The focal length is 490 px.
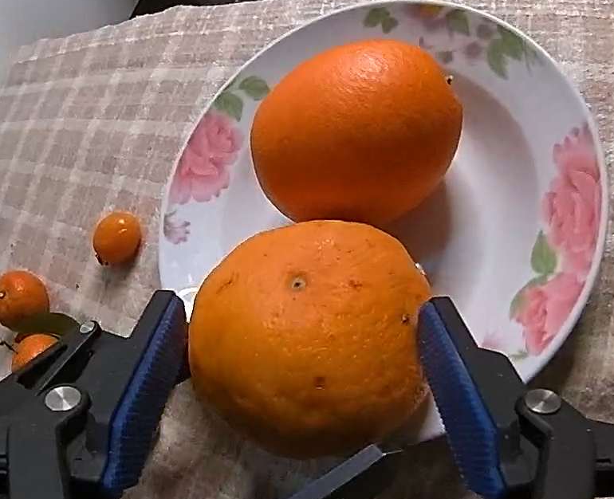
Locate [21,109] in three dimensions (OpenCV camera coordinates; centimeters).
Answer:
(-25.7, -11.8, 37.5)

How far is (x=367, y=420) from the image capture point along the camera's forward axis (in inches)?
4.91

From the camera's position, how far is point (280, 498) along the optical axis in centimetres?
18.7

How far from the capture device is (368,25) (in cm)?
19.7

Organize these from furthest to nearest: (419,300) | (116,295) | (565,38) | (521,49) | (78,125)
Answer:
(78,125)
(116,295)
(565,38)
(521,49)
(419,300)

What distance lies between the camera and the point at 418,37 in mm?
188

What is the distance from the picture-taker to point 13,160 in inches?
13.99

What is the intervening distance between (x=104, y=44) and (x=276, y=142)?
26.6cm

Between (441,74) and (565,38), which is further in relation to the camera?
(565,38)

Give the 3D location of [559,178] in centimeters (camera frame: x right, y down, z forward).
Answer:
(8.7, -2.2, 15.2)

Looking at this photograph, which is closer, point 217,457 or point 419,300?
point 419,300

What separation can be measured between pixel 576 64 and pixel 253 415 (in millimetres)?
189

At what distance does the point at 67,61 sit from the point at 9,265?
0.586ft

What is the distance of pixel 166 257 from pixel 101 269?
0.087 m

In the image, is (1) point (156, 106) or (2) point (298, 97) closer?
(2) point (298, 97)

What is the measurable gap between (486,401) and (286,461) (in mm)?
133

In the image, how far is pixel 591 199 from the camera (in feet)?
0.455

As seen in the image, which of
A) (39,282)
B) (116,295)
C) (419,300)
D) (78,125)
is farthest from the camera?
(78,125)

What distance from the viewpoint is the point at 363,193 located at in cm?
15.6

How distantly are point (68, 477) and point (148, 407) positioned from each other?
28mm

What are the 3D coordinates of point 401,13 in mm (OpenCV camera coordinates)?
(41, -99, 189)

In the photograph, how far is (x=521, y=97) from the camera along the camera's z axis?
0.165 metres

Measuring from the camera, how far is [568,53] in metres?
0.185
